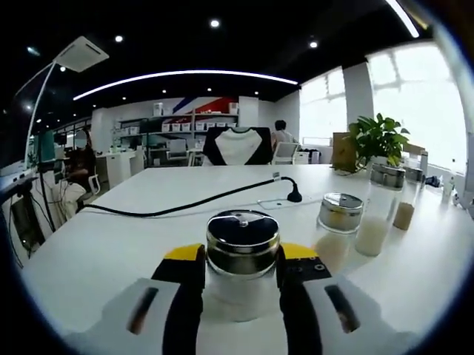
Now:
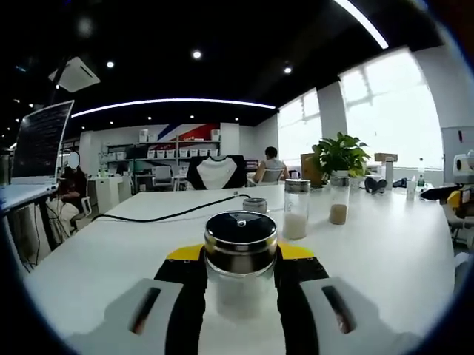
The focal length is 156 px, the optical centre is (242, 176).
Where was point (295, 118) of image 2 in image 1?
[318, 96]
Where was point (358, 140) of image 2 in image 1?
[398, 125]
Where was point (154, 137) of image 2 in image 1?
[169, 111]
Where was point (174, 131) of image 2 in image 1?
[190, 104]
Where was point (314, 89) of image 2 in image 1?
[340, 68]
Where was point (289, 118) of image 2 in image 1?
[312, 95]
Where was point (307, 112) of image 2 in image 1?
[331, 90]
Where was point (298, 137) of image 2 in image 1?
[322, 116]
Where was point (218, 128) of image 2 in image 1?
[236, 101]
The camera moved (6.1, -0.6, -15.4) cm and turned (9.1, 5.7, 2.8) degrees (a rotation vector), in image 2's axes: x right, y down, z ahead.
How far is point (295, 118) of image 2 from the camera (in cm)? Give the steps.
Same point in image 1: (318, 96)
Lens distortion: too large to triangulate
Depth by eye ≈ 359.8 cm
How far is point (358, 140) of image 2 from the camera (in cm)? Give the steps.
Same point in image 1: (398, 125)
Lens distortion: too large to triangulate
Depth by eye ≈ 72.5 cm
